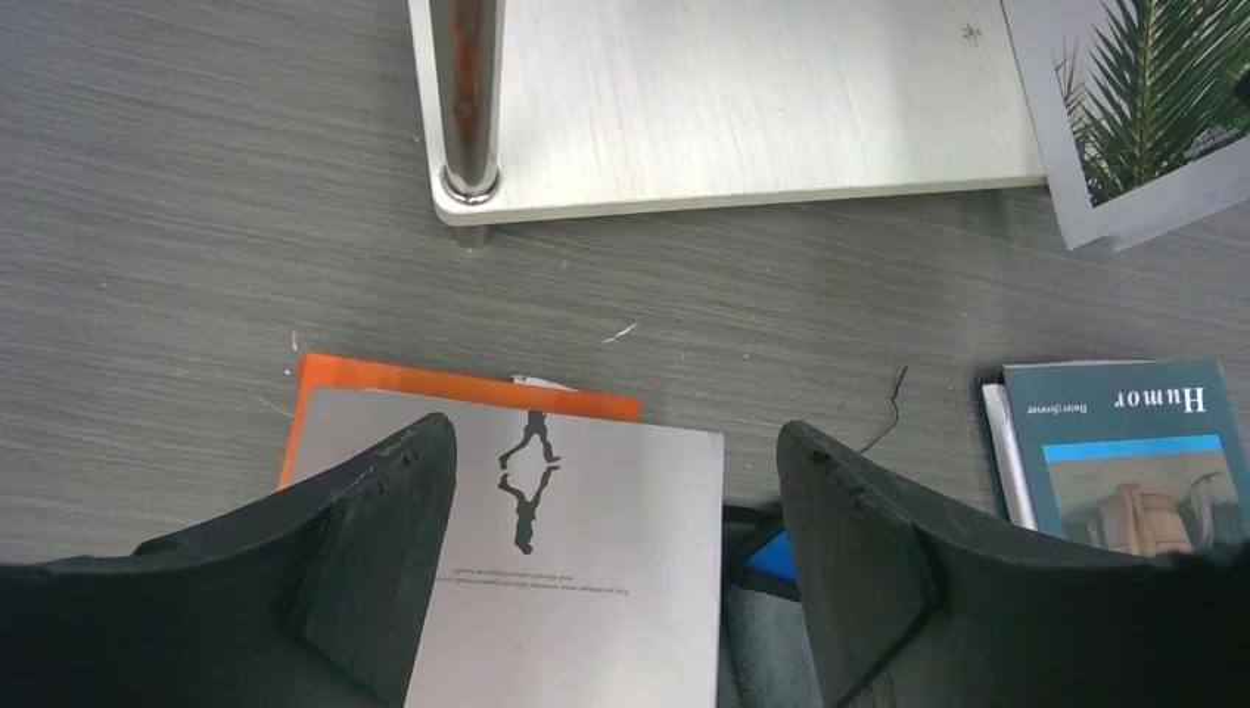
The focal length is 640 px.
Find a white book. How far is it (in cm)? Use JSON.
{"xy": [575, 604], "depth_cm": 25.1}
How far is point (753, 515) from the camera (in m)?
0.371
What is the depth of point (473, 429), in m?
0.260
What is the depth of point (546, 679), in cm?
24.2
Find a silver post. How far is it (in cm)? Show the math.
Location: (462, 95)
Edge pixels: (440, 102), (498, 102)
Span in the image = 498 - 440 = 58 px
Actual span ~ 2.4 cm
Depth = focal length * actual span / span in the image = 640 * 2.4 / 58 = 26.5 cm
